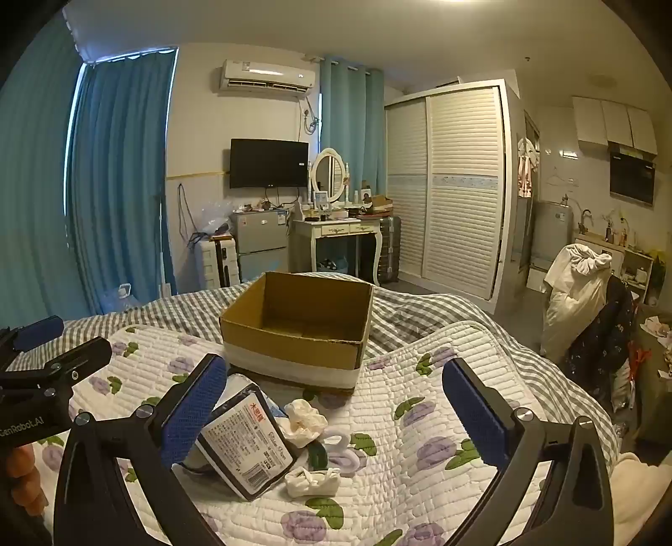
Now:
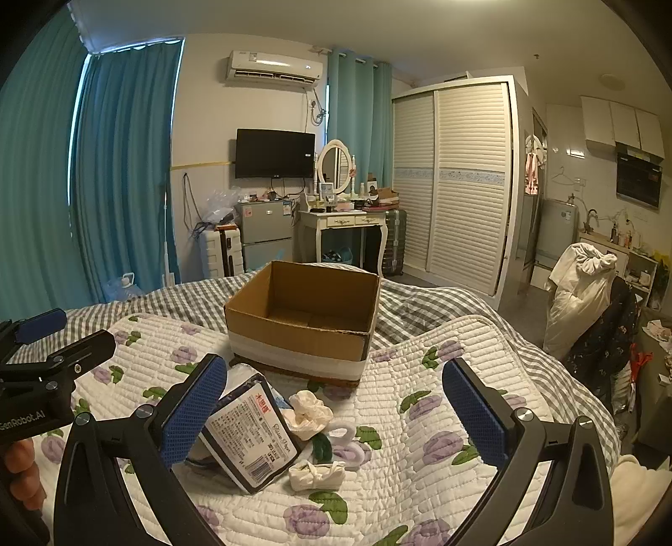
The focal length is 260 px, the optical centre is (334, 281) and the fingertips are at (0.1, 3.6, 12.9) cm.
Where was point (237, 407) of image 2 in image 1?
[233, 416]
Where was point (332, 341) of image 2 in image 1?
[325, 350]
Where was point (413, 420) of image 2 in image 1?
[408, 426]
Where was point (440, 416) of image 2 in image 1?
[433, 421]
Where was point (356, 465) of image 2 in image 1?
[352, 472]
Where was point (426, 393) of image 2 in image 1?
[420, 399]
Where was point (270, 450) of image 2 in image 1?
[266, 458]
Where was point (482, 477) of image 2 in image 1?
[475, 481]
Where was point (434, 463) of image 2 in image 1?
[427, 468]
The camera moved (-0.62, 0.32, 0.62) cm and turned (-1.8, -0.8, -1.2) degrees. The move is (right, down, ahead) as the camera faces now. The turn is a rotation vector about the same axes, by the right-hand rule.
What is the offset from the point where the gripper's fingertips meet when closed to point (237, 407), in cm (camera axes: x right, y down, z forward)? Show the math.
Same point in image 1: (233, 416)
Lens distortion: too large to triangulate
Estimated depth ≈ 19.8 cm
Right of the camera ≈ -8.5 cm
Down from the camera ≈ 11.1 cm
Offset = (right, down, depth) - fingertips = (-8.5, 11.1, 19.8) - (0.1, 3.6, 12.9) = (-8.6, 7.5, 6.9) cm
Would closing now pinch that exact spot? no
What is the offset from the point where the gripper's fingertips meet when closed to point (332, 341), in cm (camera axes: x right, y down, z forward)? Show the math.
Same point in image 1: (325, 350)
Lens distortion: small
Without the rotation = (325, 350) rotated by (1.8, 0.8, 1.2) degrees = (327, 341)
Parallax in x = 327 - 332 = -5 px, too small to triangulate
Estimated depth ≈ 34.0 cm
Right of the camera ≈ -0.4 cm
Down from the camera ≈ 8.0 cm
Offset = (right, down, depth) - fingertips = (-0.4, 8.0, 34.0) - (0.1, 3.6, 12.9) = (-0.5, 4.4, 21.1) cm
Would closing now pinch that exact spot? no
